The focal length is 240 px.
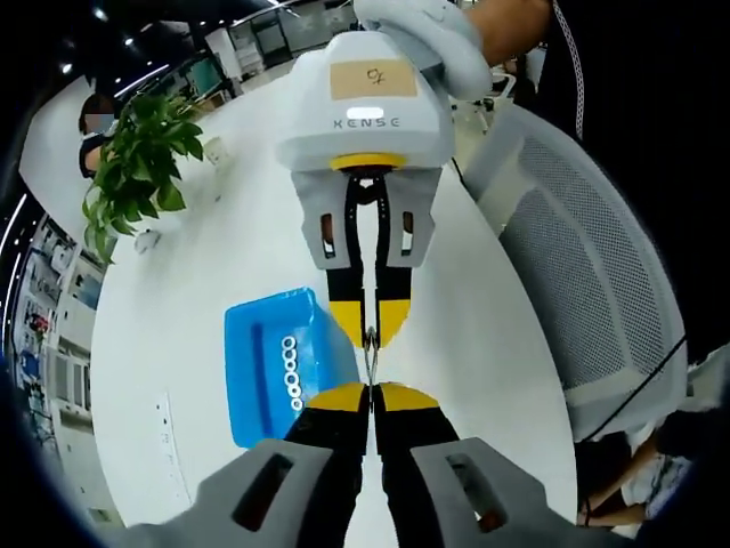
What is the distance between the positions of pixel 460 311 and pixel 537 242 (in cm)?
16.5

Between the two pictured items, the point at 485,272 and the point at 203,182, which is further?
the point at 203,182

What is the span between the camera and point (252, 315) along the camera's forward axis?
0.898 feet

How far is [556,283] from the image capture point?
9.96 inches

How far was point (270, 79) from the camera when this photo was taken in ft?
10.165

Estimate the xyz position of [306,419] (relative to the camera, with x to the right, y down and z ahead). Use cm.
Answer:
(-2.2, 5.1, 7.1)

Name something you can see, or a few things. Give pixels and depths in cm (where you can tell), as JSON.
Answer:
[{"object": "container", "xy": [251, 383], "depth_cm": 24.9}, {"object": "white mesh chair", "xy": [570, 251]}]

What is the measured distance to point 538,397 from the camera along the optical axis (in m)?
0.198

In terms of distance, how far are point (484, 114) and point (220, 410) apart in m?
2.370

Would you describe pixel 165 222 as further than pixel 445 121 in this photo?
Yes

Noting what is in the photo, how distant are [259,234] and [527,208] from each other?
43.2 centimetres

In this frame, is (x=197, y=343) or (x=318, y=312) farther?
(x=197, y=343)

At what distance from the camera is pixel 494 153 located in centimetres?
29.1

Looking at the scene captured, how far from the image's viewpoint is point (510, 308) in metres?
0.253

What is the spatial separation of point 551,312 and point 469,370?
0.504ft

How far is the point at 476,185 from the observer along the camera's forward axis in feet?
1.137

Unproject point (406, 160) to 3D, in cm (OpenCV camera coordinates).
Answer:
(1.2, -3.8, 7.2)

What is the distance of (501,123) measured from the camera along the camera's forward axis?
25.2cm
